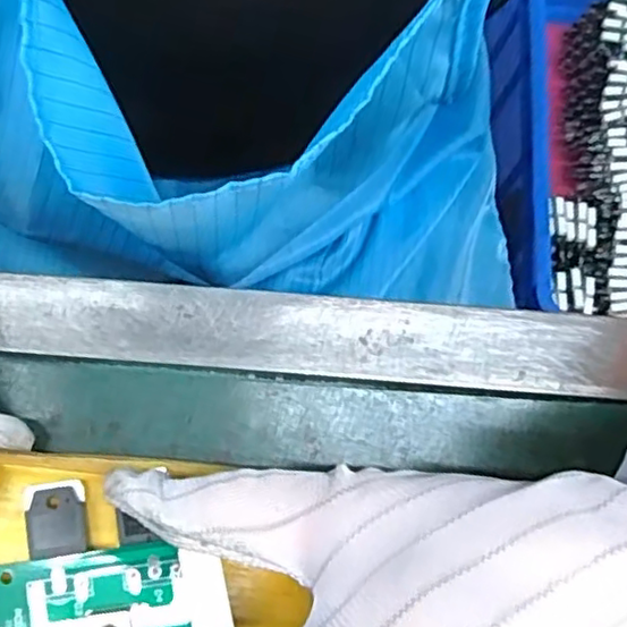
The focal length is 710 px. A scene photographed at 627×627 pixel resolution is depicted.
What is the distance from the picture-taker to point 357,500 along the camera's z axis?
0.487 ft

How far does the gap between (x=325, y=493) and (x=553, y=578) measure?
0.045 m

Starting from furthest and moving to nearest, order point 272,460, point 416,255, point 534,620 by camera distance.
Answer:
1. point 416,255
2. point 272,460
3. point 534,620

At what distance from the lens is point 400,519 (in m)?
0.142

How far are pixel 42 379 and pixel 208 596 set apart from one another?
0.271ft

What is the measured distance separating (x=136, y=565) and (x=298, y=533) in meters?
0.049

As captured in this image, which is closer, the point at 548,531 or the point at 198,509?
the point at 548,531

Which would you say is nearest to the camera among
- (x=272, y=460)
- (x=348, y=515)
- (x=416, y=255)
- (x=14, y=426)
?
(x=348, y=515)

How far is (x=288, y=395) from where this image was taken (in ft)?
0.689

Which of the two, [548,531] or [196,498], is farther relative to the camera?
[196,498]

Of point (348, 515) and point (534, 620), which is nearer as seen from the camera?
point (534, 620)

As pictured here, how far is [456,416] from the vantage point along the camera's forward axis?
0.215 meters

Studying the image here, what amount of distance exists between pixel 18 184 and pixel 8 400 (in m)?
0.086

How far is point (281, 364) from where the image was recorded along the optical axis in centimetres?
21.0

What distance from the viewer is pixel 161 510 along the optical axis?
0.525ft

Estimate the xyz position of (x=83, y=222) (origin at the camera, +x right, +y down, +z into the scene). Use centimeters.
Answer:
(-8.4, -3.3, 25.3)

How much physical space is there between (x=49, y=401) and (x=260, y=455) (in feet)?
0.211

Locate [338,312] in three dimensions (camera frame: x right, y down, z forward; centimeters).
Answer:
(0.6, 0.0, 21.4)

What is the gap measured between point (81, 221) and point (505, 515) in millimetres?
180

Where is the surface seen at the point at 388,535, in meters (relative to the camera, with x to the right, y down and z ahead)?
(0.014, 0.043, 0.140)

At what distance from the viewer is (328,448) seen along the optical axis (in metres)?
0.208

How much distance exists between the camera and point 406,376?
21.3 cm

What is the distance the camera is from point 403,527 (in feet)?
0.461
